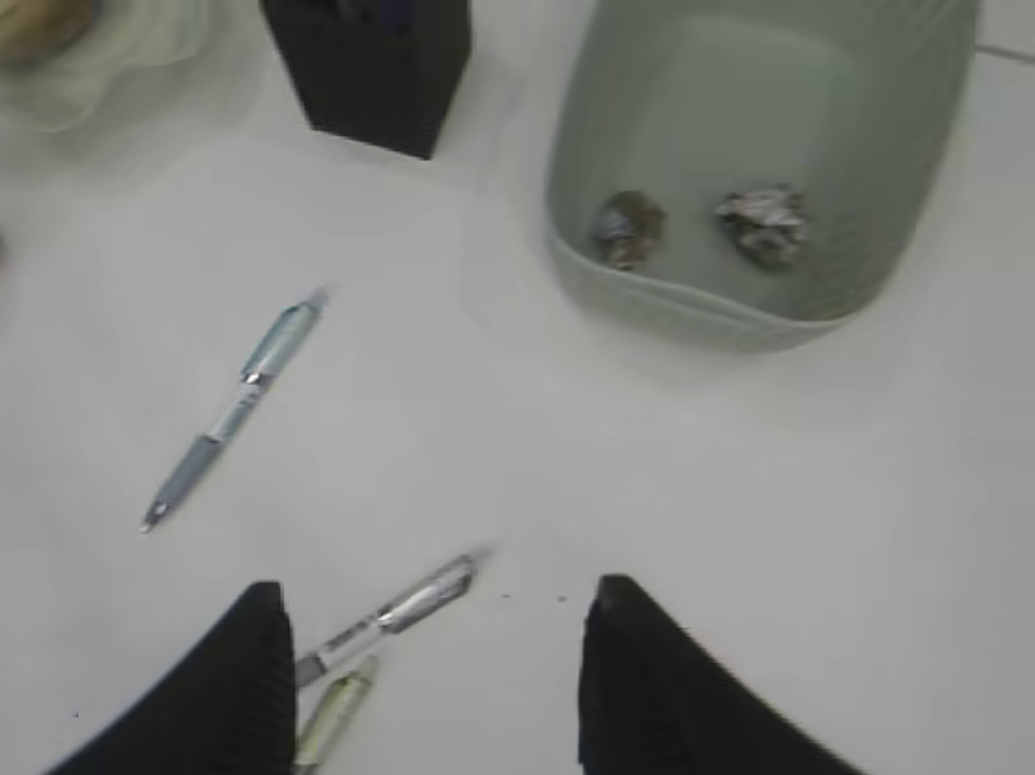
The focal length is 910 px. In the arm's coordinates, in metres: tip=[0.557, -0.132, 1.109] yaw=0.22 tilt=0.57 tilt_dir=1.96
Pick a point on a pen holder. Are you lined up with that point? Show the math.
Pen holder: at (376, 66)
Spot straight below the gripper: (495, 555)
Offset right in the picture ~ -0.048 m
Offset up in the picture ~ 0.222 m
Picture right, in the arm's axes = (cos(yaw), sin(yaw)) = (cos(0.22), sin(0.22)) = (0.976, 0.218)
Picture up, in the arm's axes = (-sin(yaw), cos(yaw)) = (-0.218, 0.976)
Move = offset right * picture right + offset up * picture up = -0.048 * (0.976, 0.218) + 0.222 * (-0.218, 0.976) = (-0.095, 0.206) m
Target = tip + move = (0.557, -0.132) + (-0.095, 0.206) = (0.462, 0.074) m
Distance to move = sqrt((-0.095)**2 + 0.206**2) = 0.227 m
Lined up (within 0.02 m)? 0.227 >= 0.02, so no
